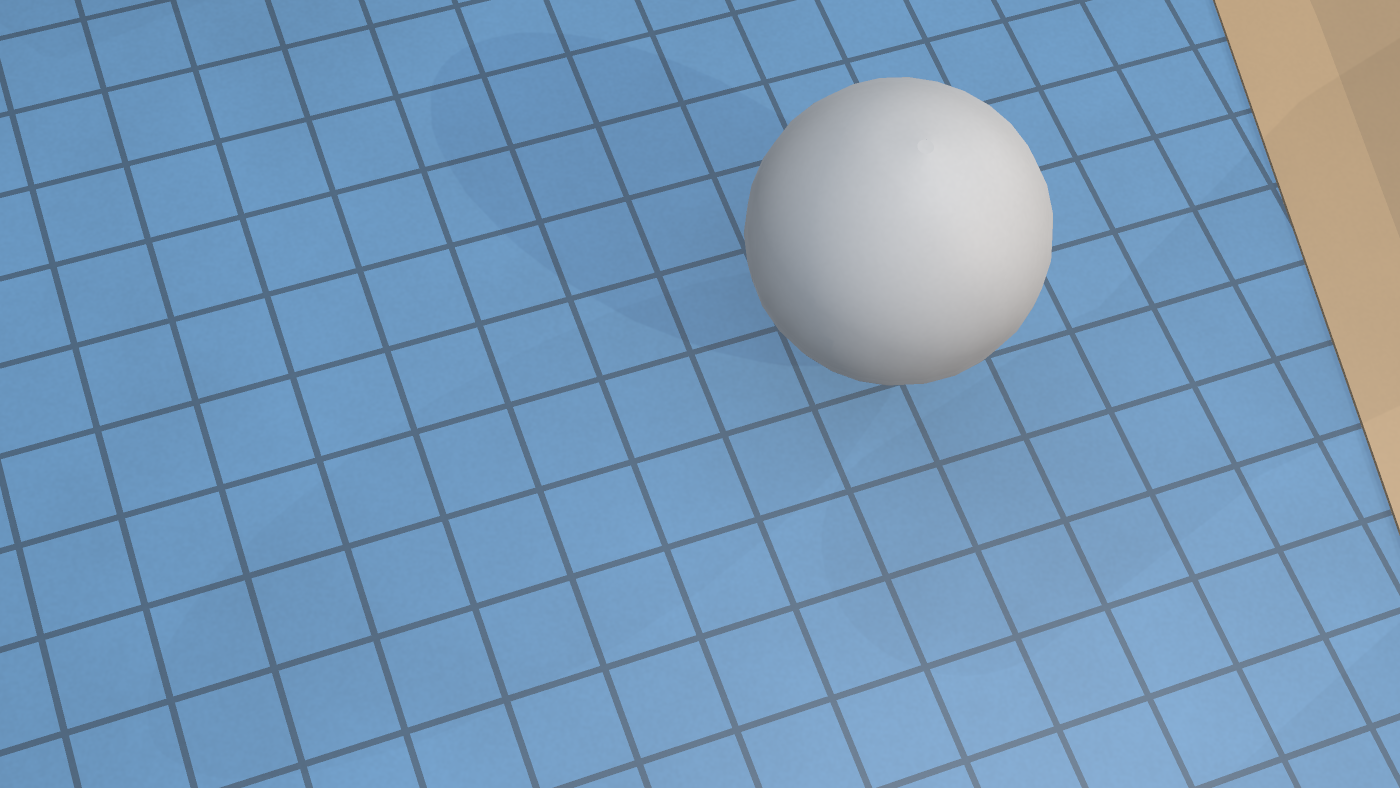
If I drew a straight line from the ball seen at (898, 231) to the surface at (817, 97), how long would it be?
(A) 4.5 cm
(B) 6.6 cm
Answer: B
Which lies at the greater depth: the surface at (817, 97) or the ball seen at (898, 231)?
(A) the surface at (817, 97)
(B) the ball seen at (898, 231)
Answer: A
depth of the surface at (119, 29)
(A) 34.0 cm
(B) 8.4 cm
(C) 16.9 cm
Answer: A
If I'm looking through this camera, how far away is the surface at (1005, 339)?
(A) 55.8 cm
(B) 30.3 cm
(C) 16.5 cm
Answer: B
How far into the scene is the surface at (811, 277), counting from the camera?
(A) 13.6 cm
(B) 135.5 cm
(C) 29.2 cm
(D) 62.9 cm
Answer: C
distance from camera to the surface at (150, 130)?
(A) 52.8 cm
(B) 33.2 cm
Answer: B
